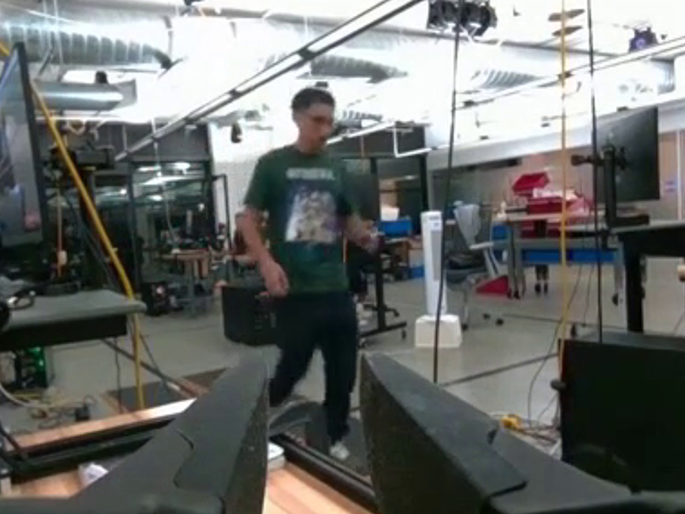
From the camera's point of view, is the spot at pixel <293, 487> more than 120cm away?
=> no
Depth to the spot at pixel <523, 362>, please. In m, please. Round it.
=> 3.97m
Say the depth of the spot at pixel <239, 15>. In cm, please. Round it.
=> 461cm
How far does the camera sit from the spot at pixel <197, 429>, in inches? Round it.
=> 3in
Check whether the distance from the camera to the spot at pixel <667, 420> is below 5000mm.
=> yes
